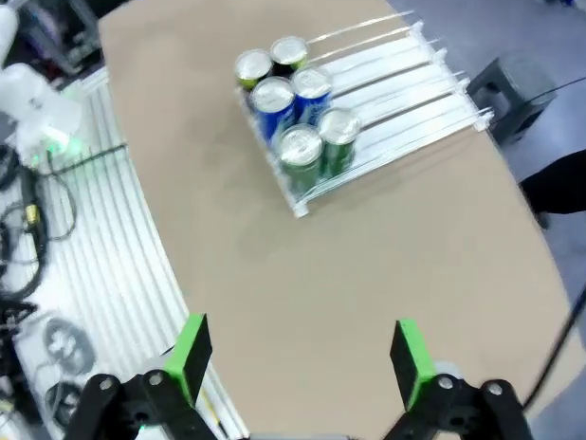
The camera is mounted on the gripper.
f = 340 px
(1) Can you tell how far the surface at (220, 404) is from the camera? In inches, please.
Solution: About 23.4 inches
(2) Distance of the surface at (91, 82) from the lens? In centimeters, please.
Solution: About 76.8 centimeters
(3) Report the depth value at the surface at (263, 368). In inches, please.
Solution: About 18.7 inches
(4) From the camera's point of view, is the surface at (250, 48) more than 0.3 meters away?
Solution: Yes
